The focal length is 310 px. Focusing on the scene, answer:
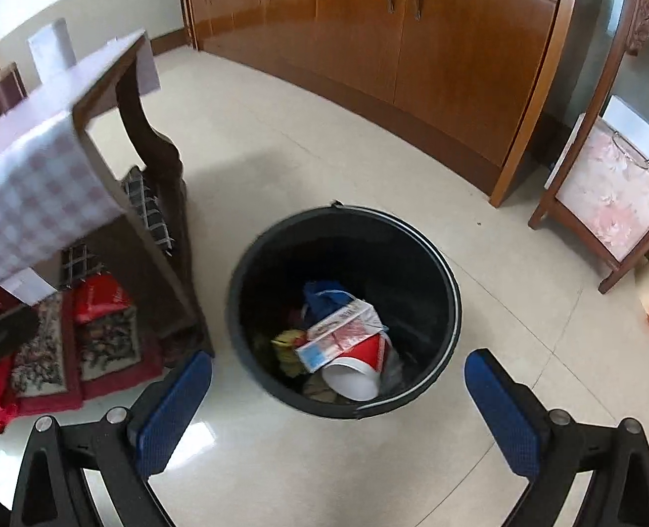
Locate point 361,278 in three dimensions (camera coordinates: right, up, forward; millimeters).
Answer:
(53, -21, 437)

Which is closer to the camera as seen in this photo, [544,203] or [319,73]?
[544,203]

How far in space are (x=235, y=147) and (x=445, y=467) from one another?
0.96m

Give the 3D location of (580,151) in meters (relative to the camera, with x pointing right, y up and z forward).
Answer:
(0.567, 0.253, 0.461)

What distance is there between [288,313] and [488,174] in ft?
2.03

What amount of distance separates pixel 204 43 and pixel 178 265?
2.02 metres

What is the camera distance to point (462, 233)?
2.132ft

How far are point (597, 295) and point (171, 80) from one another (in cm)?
213.7

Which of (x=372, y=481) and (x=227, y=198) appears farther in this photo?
(x=227, y=198)

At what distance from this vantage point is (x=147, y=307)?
35.6cm

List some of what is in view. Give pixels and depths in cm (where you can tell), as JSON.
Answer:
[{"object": "red paper cup", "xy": [359, 367], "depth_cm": 33.3}, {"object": "blue cloth", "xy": [322, 298], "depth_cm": 40.5}, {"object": "black round bin", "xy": [443, 268], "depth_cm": 31.2}, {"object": "pink checked cloth", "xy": [23, 189]}, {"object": "carved stand", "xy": [631, 159]}, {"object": "red-and-white milk carton", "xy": [342, 335], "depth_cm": 36.2}]

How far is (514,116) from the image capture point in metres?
0.53

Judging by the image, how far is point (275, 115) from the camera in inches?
38.51

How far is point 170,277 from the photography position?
374 millimetres

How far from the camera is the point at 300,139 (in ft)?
2.88

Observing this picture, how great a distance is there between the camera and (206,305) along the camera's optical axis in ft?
1.83

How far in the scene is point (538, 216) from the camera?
63.0cm

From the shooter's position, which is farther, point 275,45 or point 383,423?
point 275,45
